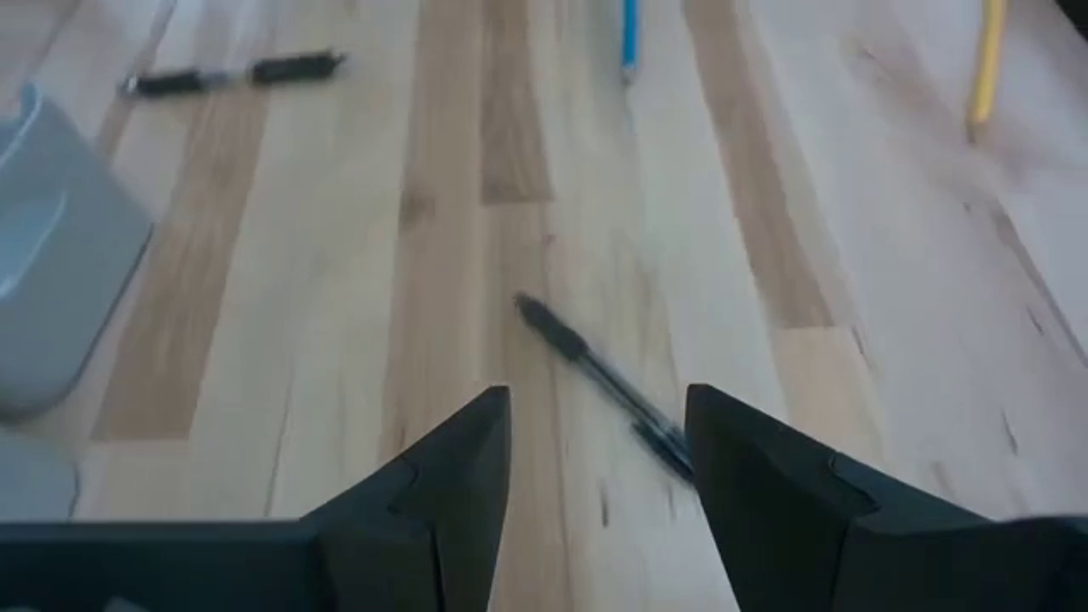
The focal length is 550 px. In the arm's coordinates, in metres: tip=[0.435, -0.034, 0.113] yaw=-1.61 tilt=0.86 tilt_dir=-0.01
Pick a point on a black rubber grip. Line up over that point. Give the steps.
Black rubber grip: at (561, 337)
Going straight down, the gripper lands at: (583, 508)
Error right in the picture ≈ -0.008 m
Error up in the picture ≈ 0.074 m
Picture right, in the arm's axes = (cos(yaw), sin(yaw)) = (cos(-1.61), sin(-1.61)) = (-0.039, -0.999)
Picture up, in the arm's axes = (-sin(yaw), cos(yaw)) = (0.999, -0.039)
Move = error right × picture right + error up × picture up = -0.008 × (-0.039, -0.999) + 0.074 × (0.999, -0.039) = (0.074, 0.005) m
New position = tip + move = (0.435, -0.034) + (0.074, 0.005) = (0.509, -0.029) m
Length of the move = √(0.074² + 0.005²) = 0.074 m
Already lined up (within 0.02 m)? 0.074 ≥ 0.02, so no
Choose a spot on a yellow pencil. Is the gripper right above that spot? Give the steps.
Yellow pencil: at (983, 92)
Going straight down, the gripper lands at: (583, 508)
Error right in the picture ≈ 0.229 m
Error up in the picture ≈ 0.218 m
Picture right, in the arm's axes = (cos(yaw), sin(yaw)) = (cos(-1.61), sin(-1.61)) = (-0.039, -0.999)
Picture up, in the arm's axes = (-sin(yaw), cos(yaw)) = (0.999, -0.039)
Move = error right × picture right + error up × picture up = 0.229 × (-0.039, -0.999) + 0.218 × (0.999, -0.039) = (0.209, -0.237) m
New position = tip + move = (0.435, -0.034) + (0.209, -0.237) = (0.644, -0.271) m
Length of the move = √(0.209² + (-0.237)²) = 0.316 m
Lined up (within 0.02 m)? 0.316 ≥ 0.02, so no
